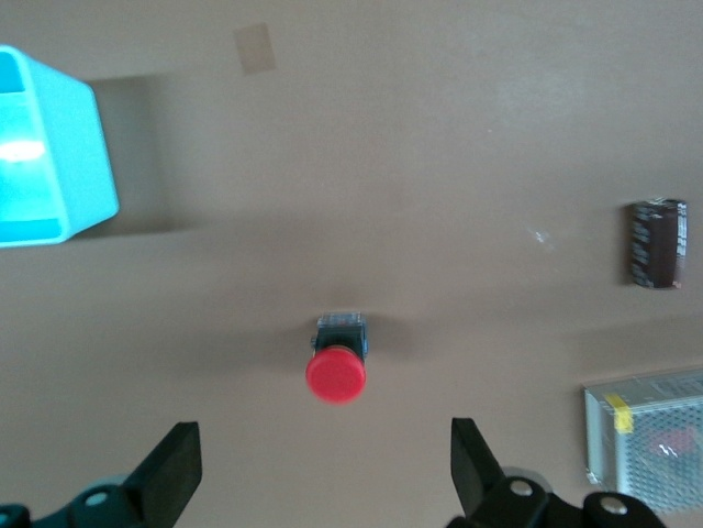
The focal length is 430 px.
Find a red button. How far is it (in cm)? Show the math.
Pixel: (335, 374)
Endpoints: (315, 354), (357, 396)
Apparent span = √((357 - 315)² + (396 - 354)²) = 59 px
Physical span ≈ 3.9 cm
Distance from the camera = focal length × physical span / apparent span = 430 × 3.9 / 59 = 28.4 cm
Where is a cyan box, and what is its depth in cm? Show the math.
Pixel: (57, 186)
Endpoints: (59, 73), (59, 242)
Apparent span = 242 - 73 = 169 px
Physical span ≈ 10.4 cm
Distance from the camera = focal length × physical span / apparent span = 430 × 10.4 / 169 = 26.5 cm
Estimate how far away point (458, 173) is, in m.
0.309
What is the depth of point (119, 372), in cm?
35.3
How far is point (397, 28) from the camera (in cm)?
28.5
